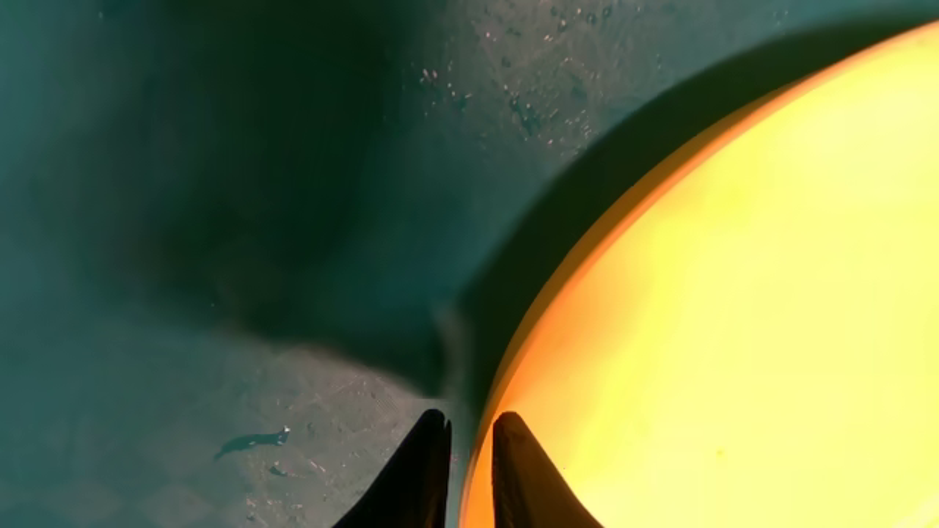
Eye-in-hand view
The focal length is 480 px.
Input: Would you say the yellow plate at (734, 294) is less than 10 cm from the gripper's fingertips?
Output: Yes
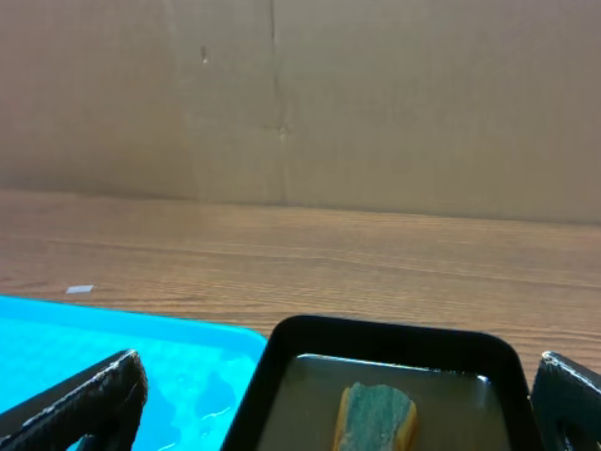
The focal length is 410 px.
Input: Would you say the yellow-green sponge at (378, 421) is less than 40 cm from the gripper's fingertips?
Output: Yes
